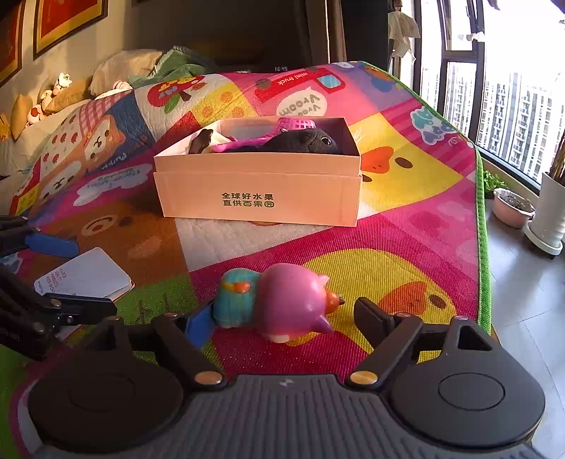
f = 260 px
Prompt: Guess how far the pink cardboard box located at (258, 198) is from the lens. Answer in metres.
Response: 0.232

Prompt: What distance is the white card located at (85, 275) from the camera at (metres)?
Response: 0.168

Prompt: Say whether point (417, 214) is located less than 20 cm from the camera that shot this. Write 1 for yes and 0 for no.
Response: 0

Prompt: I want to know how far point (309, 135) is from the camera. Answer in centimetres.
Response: 22.4

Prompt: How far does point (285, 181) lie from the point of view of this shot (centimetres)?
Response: 21.9

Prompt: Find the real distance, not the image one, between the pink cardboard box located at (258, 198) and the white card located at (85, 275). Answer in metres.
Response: 0.168

